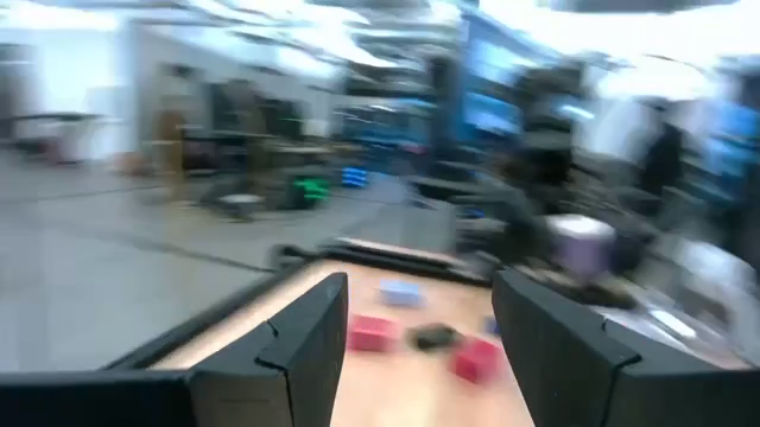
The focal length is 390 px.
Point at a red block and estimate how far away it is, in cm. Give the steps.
Position in the image: (371, 330)
Edge pixels: (370, 350), (372, 317)
Size in the image = √((372 - 370)² + (350 - 317)²) = 33 px
Physical size ≈ 4.4 cm
Distance from the camera = focal length × physical size / size in the image = 390 × 4.4 / 33 = 52.0 cm
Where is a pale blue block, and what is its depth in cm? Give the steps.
Position in the image: (401, 294)
Edge pixels: (381, 292), (421, 295)
Size in the image = √((421 - 381)² + (295 - 292)²) = 40 px
Physical size ≈ 6.7 cm
Distance from the camera = focal length × physical size / size in the image = 390 × 6.7 / 40 = 65.3 cm
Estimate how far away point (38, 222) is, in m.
3.57
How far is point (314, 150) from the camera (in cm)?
528.3
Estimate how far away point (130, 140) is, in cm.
515.2
